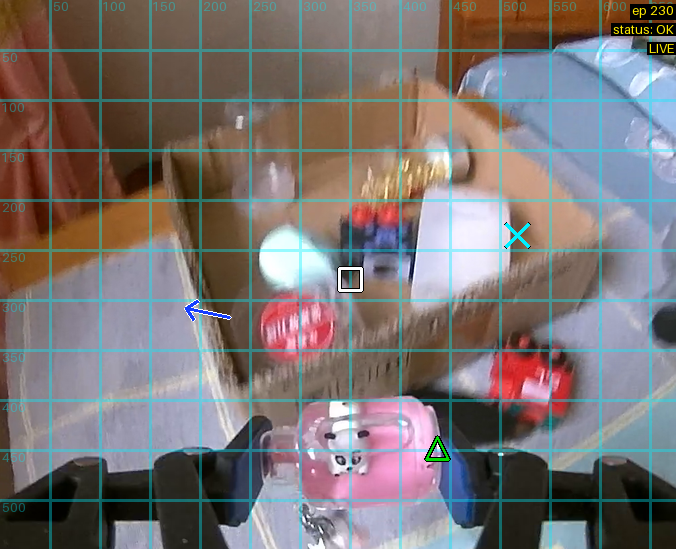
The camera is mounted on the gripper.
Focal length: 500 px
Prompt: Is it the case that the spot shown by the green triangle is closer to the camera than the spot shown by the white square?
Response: Yes

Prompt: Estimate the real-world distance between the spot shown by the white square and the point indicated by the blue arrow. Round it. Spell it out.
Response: Twelve centimetres

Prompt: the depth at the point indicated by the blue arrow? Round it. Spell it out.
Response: Thirty-six centimetres

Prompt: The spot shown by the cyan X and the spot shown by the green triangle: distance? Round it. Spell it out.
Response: Twenty-eight centimetres

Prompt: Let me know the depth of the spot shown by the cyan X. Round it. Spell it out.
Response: Thirty-eight centimetres

